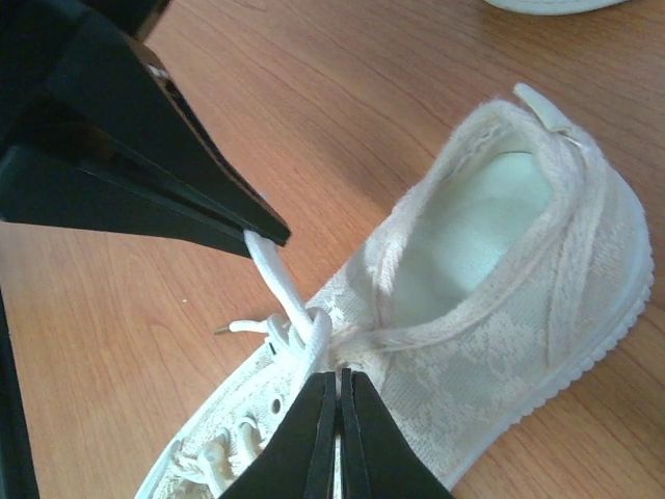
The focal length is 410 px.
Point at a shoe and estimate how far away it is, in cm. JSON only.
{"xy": [502, 278], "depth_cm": 10.0}
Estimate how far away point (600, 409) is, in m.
0.141
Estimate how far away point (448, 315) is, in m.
0.106
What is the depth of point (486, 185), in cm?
12.5
